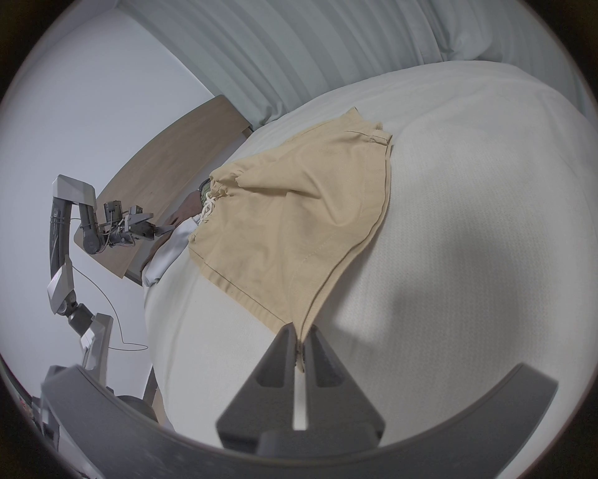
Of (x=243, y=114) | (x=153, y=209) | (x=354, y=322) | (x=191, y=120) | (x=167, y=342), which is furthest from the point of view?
(x=243, y=114)

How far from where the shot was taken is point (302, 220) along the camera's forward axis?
15.2 cm

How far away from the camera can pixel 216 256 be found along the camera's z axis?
0.726 ft

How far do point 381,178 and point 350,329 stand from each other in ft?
0.405

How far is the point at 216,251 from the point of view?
229 millimetres

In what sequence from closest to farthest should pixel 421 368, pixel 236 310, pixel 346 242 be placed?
pixel 421 368 → pixel 346 242 → pixel 236 310

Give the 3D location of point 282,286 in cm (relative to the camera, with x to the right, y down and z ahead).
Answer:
(-1.3, 3.7, 12.9)

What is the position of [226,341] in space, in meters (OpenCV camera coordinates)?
(-0.071, 0.100, 0.136)

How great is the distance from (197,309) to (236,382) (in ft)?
0.426

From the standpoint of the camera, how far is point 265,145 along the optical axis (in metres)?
0.573

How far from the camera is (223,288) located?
17.9 centimetres

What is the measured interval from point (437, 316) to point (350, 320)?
52mm

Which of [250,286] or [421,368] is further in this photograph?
[250,286]

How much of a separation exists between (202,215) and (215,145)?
38.29 inches

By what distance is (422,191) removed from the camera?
0.353ft

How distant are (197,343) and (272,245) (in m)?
0.152

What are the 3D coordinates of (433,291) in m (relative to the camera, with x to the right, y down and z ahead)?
(0.077, 0.029, 0.073)

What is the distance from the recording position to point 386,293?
89 mm

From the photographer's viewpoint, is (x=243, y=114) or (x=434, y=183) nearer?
(x=434, y=183)

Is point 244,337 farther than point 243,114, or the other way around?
point 243,114

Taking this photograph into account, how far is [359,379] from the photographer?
0.070 m

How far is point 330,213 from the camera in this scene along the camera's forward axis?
14.2 centimetres

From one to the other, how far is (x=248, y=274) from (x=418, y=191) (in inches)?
7.00
